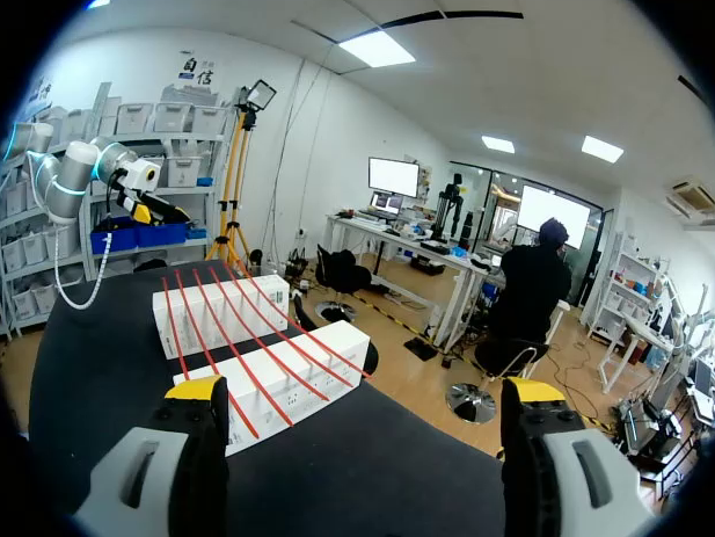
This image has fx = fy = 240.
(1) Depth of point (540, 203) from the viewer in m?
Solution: That's 1.48 m.
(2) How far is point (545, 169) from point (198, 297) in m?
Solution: 5.87 m or so.
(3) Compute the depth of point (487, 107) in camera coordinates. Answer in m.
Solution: 2.41 m or so.
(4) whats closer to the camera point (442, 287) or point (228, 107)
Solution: It's point (228, 107).
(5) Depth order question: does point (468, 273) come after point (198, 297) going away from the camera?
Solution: Yes
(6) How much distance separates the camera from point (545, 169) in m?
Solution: Roughly 3.75 m from the viewpoint.
